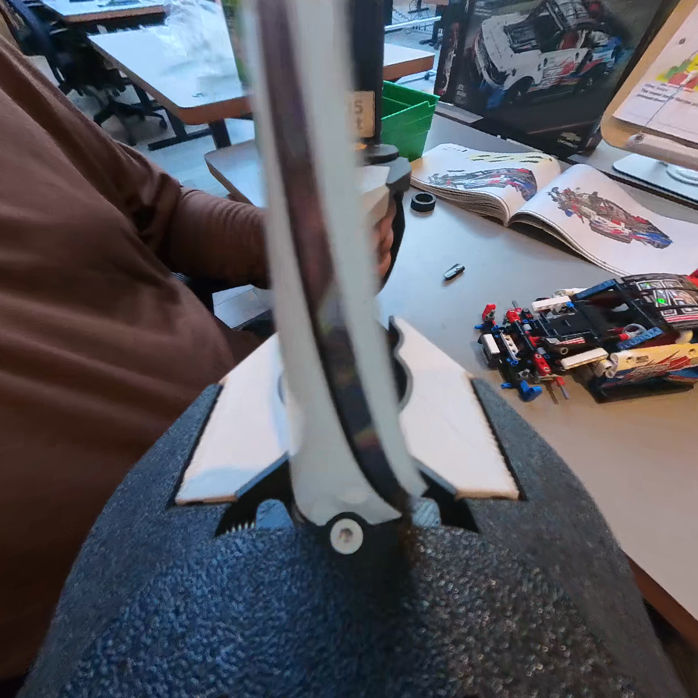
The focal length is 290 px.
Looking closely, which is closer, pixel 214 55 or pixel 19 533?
pixel 19 533

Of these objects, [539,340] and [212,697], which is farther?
[539,340]

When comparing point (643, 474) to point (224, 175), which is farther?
point (224, 175)

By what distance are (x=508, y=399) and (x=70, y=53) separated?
11.417ft

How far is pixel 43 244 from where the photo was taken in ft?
0.627

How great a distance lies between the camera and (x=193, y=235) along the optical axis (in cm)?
34.5

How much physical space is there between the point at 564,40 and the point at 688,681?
98.3cm

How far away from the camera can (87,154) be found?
0.839 feet

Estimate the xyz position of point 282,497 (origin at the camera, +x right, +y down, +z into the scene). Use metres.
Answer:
(-0.016, 0.035, 0.069)

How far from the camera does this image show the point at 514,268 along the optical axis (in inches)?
16.44

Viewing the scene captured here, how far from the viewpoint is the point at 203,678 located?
3.7 centimetres

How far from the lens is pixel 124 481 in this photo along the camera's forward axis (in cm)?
6.5

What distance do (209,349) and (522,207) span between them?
494mm

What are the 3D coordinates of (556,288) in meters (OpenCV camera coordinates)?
(0.279, -0.082, 0.393)

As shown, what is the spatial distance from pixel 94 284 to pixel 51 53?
10.780 ft

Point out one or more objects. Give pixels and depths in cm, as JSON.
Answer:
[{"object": "open manual", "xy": [529, 200], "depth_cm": 47.3}, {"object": "lego car", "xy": [600, 340], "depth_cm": 28.3}, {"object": "table", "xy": [582, 465], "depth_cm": 26.4}]

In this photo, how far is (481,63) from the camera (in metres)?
0.701

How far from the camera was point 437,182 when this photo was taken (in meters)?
0.534
